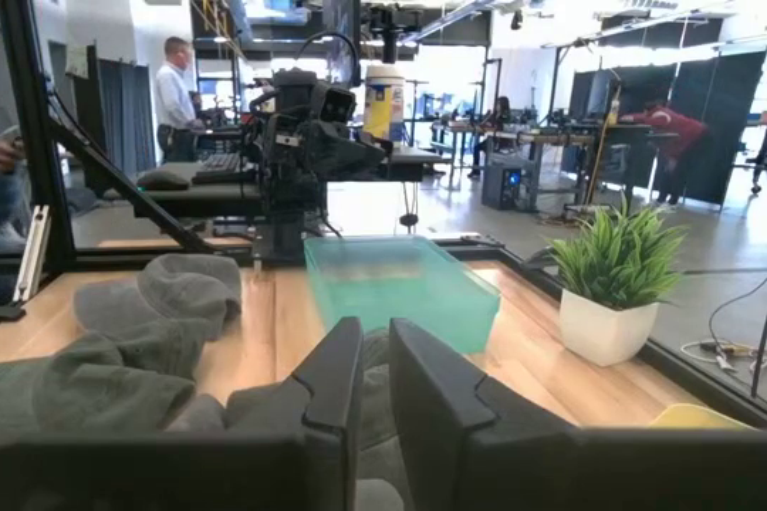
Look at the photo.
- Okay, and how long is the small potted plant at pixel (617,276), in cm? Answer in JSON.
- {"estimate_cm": 15.2}
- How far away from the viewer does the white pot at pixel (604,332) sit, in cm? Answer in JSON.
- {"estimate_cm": 46.1}
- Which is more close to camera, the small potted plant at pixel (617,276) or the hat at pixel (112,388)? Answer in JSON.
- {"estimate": "hat"}
